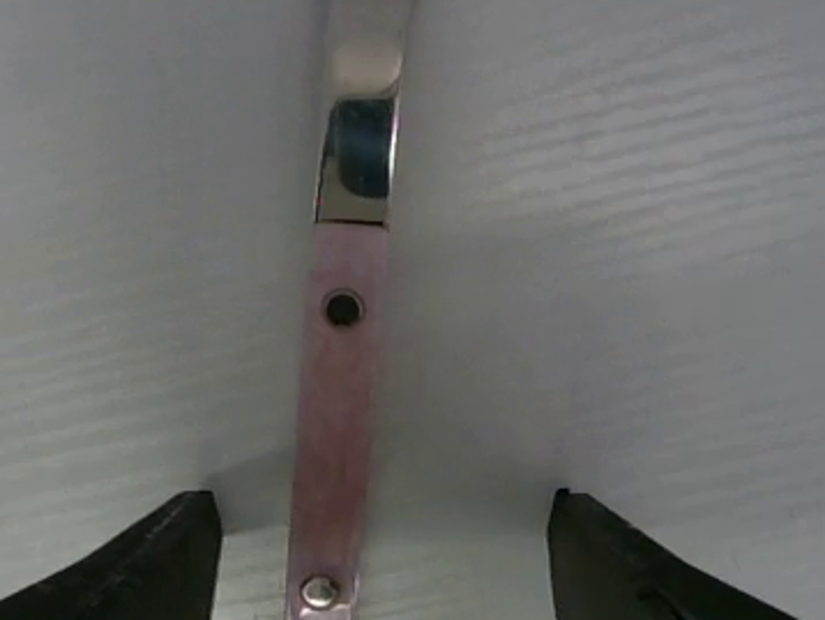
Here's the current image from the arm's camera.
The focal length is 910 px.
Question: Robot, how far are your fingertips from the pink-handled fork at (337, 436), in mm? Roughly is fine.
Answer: 16 mm

